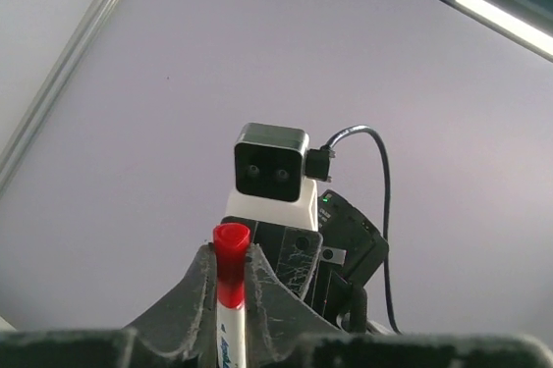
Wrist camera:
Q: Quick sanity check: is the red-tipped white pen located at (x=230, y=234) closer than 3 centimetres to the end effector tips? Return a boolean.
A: true
